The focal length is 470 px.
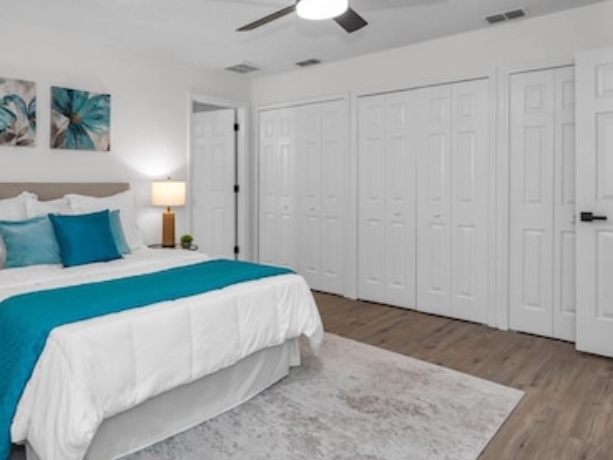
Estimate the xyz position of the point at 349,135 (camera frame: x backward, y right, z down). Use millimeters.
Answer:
(-5040, 425, -990)

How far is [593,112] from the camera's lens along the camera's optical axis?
11.7 feet

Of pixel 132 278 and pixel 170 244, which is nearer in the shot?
pixel 132 278

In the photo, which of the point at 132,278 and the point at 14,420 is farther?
the point at 132,278

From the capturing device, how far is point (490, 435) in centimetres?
245

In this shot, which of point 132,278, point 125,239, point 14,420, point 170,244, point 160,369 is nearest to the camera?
point 14,420

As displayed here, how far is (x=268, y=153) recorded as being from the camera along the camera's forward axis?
5709 millimetres

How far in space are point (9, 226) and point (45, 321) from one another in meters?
1.51

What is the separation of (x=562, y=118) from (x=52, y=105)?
4.12m

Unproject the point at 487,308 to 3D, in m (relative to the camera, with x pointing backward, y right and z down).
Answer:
(-4.31, 1.53, 0.67)

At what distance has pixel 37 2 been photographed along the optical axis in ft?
10.5

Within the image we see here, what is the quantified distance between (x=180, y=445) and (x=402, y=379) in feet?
4.85

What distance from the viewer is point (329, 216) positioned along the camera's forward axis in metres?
5.28

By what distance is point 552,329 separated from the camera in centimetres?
402

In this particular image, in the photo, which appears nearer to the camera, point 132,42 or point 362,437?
point 362,437

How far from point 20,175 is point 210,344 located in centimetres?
248

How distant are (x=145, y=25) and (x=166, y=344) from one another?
2806 millimetres

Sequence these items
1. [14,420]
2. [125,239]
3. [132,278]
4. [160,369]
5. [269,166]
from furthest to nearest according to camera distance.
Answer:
[269,166]
[125,239]
[132,278]
[160,369]
[14,420]

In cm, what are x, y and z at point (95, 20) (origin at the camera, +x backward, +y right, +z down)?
(-359, -168, -167)

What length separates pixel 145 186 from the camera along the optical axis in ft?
15.0

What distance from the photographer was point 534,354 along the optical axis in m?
3.65

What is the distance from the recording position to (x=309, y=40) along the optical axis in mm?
4364

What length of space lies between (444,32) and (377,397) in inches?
124
